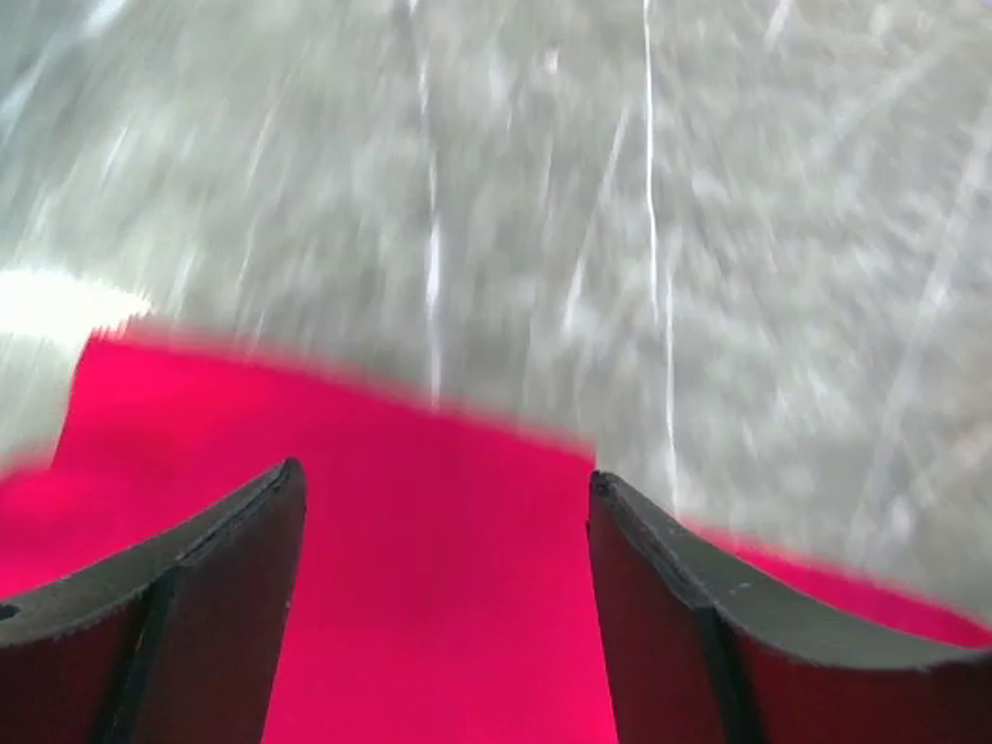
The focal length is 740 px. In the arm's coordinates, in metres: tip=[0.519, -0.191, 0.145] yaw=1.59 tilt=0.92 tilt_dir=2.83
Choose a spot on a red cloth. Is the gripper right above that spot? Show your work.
Red cloth: at (442, 712)
Where the gripper would land: (321, 435)
Offset right in the picture ~ 0.050 m
Offset up in the picture ~ -0.112 m
Picture right, in the arm's axes = (cos(yaw), sin(yaw)) = (cos(1.59), sin(1.59)) = (-0.019, 1.000)
Picture up, in the arm's axes = (-sin(yaw), cos(yaw)) = (-1.000, -0.019)
Move = offset right * picture right + offset up * picture up = 0.050 * (-0.019, 1.000) + (-0.112) * (-1.000, -0.019) = (0.111, 0.052) m
Goal = tip + move = (0.519, -0.191) + (0.111, 0.052) = (0.630, -0.139) m
Length of the move = sqrt(0.111**2 + 0.052**2) = 0.123 m
Lined up (within 0.02 m)? 0.123 >= 0.02, so no
